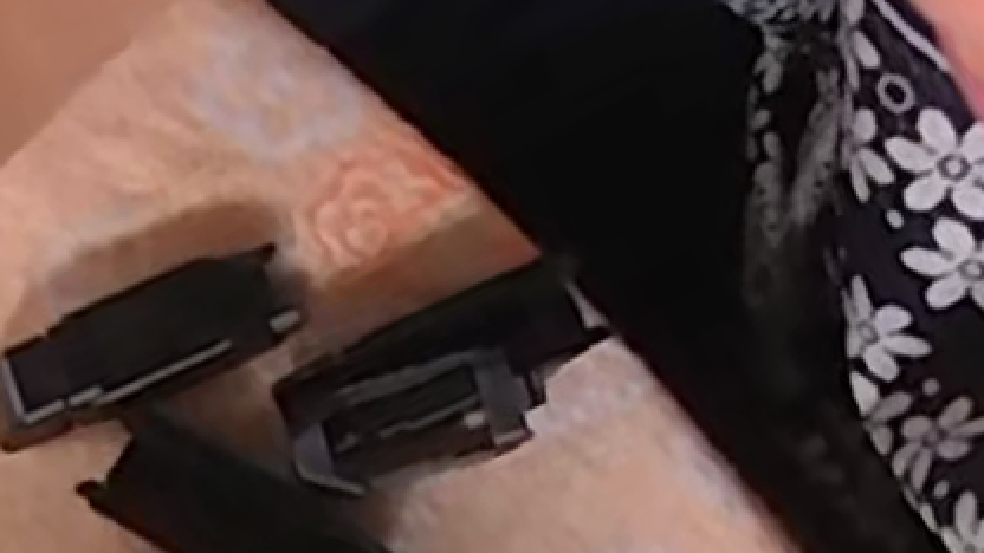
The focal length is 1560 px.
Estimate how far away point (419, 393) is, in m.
0.309
